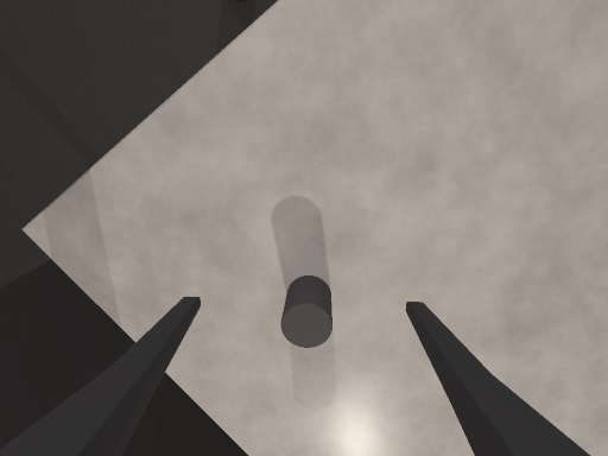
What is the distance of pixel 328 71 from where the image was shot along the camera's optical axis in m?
0.294

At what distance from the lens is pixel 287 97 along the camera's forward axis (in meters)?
0.302

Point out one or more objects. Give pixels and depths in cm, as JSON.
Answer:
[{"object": "cylinder", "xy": [308, 312], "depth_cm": 30.4}]

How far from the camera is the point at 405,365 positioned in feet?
1.249

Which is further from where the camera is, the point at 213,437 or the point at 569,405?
the point at 213,437

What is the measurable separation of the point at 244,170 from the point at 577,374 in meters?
0.405

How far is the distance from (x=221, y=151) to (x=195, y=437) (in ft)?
2.370

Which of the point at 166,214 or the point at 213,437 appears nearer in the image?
the point at 166,214

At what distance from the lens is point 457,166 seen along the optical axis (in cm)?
31.2

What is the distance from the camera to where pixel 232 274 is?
0.358 m

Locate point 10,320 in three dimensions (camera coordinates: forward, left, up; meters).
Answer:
(0.602, 0.502, -0.157)

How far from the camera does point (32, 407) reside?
55.6cm

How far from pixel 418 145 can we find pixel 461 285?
14.6 cm

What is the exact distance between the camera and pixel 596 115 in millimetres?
294

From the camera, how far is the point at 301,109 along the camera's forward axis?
0.304m

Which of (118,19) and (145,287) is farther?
(118,19)

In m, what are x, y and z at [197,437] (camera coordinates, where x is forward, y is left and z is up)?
(0.784, 0.236, -0.466)

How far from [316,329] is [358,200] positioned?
12.3cm
